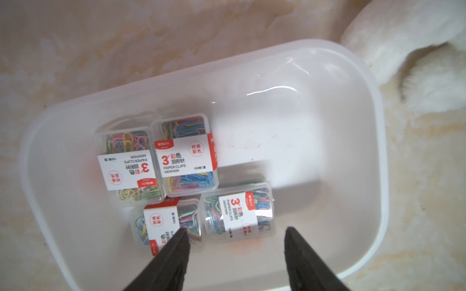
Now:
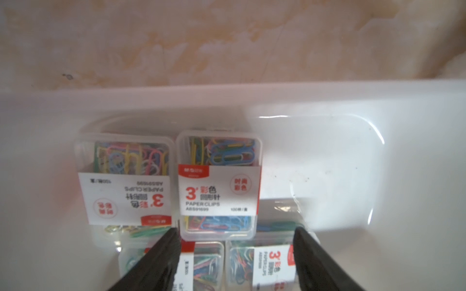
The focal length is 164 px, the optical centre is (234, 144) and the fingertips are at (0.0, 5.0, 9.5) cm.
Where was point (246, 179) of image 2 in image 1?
[199, 144]
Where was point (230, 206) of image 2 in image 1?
[193, 166]
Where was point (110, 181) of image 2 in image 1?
[115, 158]
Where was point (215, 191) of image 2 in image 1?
[180, 156]
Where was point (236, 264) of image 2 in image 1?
[210, 215]
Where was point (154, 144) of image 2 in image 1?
[138, 131]
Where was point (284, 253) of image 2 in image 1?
[243, 199]
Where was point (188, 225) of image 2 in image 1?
[170, 186]
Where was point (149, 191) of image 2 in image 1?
[139, 162]
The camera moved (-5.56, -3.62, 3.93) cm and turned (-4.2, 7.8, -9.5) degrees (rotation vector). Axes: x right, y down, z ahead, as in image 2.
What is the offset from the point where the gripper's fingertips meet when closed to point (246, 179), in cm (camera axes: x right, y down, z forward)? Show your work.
In image 1: (199, 144)
Lens distortion: small
Corrected for the turn = (199, 144) rotated by (4.2, -7.8, 9.5) degrees = (176, 124)
Disparity in x = 176 - 246 = -70 px
Pixels from centre = 176 - 234 = -58 px
Depth = (focal length * move right - pixels from centre * move ahead) / disparity = (164 * (-5.56) - (-58) * 3.93) / (-70) = (-911.84 - (-227.94)) / (-70) = -683.9 / (-70) = 9.8 cm
Right of the camera = (x - centre x) * depth / focal length = (246 - 234) * 9.8 / 164 = 0.7 cm
Down from the camera = (y - centre y) * depth / focal length = (179 - 144) * 9.8 / 164 = 2.1 cm
Offset = (right, down, depth) - fingertips = (0.7, 2.1, 9.8) - (0.0, 5.0, 9.5) = (0.7, -2.9, 0.3) cm
Between the fingers? no
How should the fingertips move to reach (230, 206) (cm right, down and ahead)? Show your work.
In image 1: (193, 166)
Lens distortion: small
Corrected for the turn = (193, 166) rotated by (4.2, -7.8, 9.5) degrees = (166, 145)
Disparity in x = 166 - 230 = -64 px
Pixels from centre = 166 - 234 = -68 px
Depth = (focal length * move right - pixels from centre * move ahead) / disparity = (164 * (-5.56) - (-68) * 3.93) / (-64) = (-911.84 - (-267.24)) / (-64) = -644.6 / (-64) = 10.1 cm
Right of the camera ~ -0.3 cm
Down from the camera ~ 3.6 cm
Offset = (right, down, depth) - fingertips = (-0.3, 3.6, 10.1) - (0.0, 5.0, 9.5) = (-0.3, -1.4, 0.6) cm
Between the fingers? maybe
